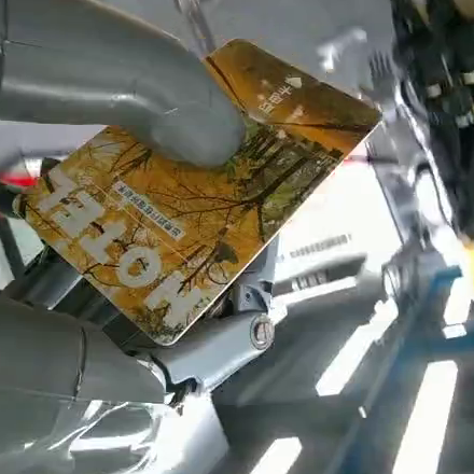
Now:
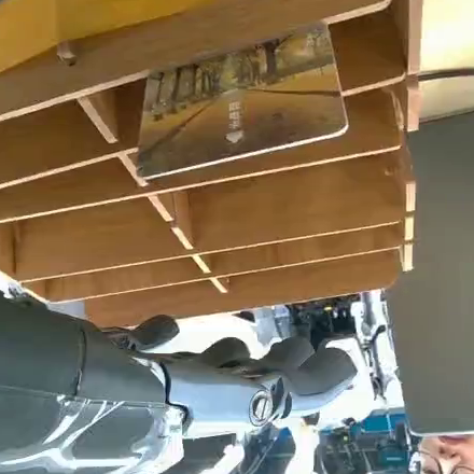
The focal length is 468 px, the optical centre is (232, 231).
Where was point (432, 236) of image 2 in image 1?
out of view
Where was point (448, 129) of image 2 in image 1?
out of view
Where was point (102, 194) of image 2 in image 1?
out of view
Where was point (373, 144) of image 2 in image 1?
out of view
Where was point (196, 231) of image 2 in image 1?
out of view
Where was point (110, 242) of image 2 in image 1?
out of view
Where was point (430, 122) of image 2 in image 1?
out of view
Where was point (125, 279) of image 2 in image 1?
out of view
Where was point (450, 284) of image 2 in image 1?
out of view
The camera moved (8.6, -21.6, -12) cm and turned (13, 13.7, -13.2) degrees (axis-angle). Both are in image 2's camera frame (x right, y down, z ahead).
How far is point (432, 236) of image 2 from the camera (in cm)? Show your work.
Same point in image 1: out of view, so can't triangulate
Depth by eye ≈ 33.8 cm
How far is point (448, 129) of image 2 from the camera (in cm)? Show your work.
Same point in image 1: out of view, so can't triangulate
Depth by eye ≈ 37.6 cm
